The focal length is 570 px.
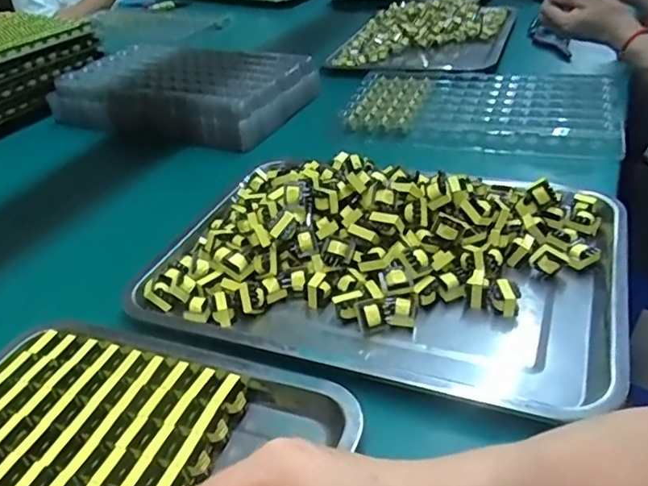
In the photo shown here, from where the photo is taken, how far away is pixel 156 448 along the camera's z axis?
354 mm

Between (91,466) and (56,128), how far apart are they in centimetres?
66.4

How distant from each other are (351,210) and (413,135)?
273mm

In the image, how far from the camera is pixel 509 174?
680 mm

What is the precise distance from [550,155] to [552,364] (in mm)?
328

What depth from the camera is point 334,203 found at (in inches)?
19.73

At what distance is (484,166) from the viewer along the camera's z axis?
27.48 inches

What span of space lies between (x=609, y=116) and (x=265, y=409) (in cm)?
54.4

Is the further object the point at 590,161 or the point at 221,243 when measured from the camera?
the point at 590,161

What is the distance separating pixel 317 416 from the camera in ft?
1.248

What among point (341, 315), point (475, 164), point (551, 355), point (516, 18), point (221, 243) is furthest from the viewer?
point (516, 18)

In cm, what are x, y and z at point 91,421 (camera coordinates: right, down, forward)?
(-15.6, 12.0, 38.1)

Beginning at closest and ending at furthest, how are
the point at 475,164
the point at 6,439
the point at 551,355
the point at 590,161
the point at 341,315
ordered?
the point at 6,439 → the point at 551,355 → the point at 341,315 → the point at 590,161 → the point at 475,164

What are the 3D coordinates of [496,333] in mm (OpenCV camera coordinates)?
(135, 71, 450)

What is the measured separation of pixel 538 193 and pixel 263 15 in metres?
1.081

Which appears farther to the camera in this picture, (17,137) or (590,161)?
(17,137)

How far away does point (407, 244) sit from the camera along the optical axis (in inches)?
19.33

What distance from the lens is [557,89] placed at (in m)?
0.766

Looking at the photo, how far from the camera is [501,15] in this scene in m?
1.131

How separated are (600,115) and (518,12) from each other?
52.6cm

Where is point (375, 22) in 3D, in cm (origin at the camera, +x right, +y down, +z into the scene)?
(10.1, -43.1, 112.1)

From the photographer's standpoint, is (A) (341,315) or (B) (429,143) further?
(B) (429,143)

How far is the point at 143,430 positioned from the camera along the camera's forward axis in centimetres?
37.1
